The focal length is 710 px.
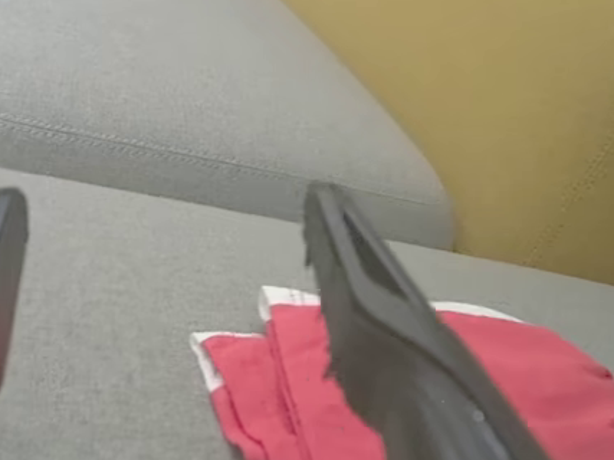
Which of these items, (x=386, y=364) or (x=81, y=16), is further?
(x=81, y=16)

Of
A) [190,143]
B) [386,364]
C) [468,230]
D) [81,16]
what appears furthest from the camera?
[468,230]

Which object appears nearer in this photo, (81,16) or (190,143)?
(190,143)

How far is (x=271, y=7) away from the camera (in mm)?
1042

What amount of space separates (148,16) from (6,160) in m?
0.287

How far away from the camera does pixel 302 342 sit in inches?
12.01

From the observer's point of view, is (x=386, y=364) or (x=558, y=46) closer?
(x=386, y=364)

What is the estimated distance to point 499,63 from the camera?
0.769 meters

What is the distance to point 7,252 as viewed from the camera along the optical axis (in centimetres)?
8.9

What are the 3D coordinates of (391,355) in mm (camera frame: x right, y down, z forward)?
(9, 13, 82)

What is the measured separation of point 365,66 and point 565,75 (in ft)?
1.139

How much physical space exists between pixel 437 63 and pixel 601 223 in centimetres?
26.5

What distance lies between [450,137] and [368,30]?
270mm

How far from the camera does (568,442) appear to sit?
11.25 inches

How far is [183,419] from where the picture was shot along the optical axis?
0.899 feet

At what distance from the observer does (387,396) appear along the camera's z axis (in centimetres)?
8.3

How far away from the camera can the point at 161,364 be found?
29.4 centimetres

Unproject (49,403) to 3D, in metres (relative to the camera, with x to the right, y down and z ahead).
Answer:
(-0.094, 0.064, 0.253)

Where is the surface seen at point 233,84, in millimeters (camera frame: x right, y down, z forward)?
(-70, -141, 672)

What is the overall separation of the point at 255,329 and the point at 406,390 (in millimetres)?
265

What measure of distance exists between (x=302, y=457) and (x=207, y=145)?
37.1cm

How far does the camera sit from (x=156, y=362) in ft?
0.959

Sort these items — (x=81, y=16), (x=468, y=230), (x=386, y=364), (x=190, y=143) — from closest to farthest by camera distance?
(x=386, y=364) < (x=190, y=143) < (x=81, y=16) < (x=468, y=230)
